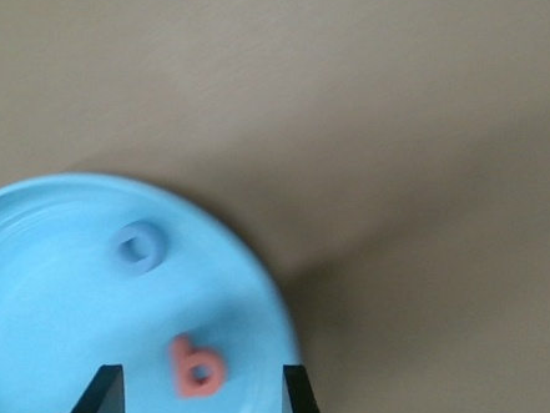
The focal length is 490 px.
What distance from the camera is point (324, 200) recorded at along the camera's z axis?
235mm

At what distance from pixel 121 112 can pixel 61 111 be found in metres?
0.03

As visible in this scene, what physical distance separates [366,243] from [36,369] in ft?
0.60

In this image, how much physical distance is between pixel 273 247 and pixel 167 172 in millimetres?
63

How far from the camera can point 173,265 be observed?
0.766 feet

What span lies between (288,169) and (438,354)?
0.12m

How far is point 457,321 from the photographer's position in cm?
24.7

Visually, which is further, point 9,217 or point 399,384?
point 399,384

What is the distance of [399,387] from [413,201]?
9.7 cm

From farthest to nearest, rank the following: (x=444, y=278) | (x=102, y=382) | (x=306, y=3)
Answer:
(x=444, y=278)
(x=306, y=3)
(x=102, y=382)

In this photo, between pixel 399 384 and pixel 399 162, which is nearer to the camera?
pixel 399 162

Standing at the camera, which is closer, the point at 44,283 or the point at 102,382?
the point at 102,382

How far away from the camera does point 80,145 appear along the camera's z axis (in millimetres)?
228

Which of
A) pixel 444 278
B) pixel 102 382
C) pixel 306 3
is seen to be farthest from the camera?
pixel 444 278

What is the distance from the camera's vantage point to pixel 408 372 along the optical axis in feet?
0.83

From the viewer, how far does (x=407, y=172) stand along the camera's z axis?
0.23 meters

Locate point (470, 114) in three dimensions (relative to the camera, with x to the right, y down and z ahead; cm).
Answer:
(8.9, -4.2, 22.9)

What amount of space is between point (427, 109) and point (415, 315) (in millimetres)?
100

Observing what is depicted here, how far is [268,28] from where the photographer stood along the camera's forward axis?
22.0 cm

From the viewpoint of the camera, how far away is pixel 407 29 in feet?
0.73

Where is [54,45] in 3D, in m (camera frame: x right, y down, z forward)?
(-0.104, -0.076, 0.219)

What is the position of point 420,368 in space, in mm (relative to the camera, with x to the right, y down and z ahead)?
(74, 82, 252)

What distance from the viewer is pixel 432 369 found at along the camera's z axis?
0.826 feet
